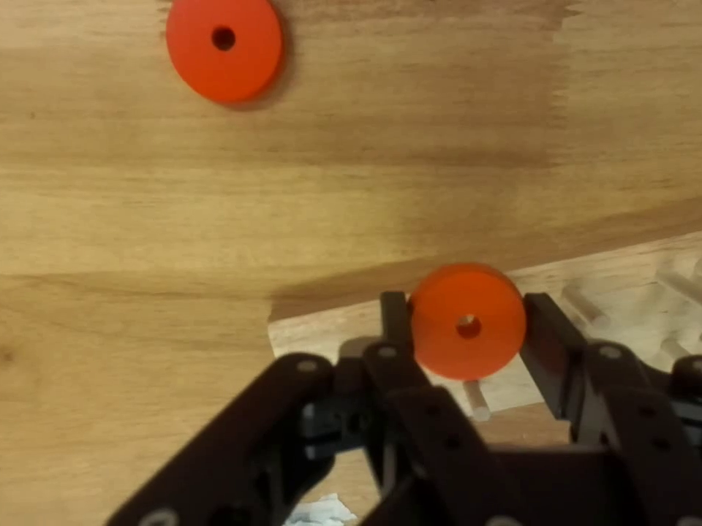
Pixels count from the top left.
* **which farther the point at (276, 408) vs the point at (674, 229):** the point at (674, 229)
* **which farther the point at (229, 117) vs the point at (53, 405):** the point at (53, 405)
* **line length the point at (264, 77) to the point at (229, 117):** 2.1 cm
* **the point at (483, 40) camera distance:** 17.3 cm
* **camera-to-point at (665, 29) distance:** 17.2 cm
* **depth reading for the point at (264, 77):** 16.8 cm
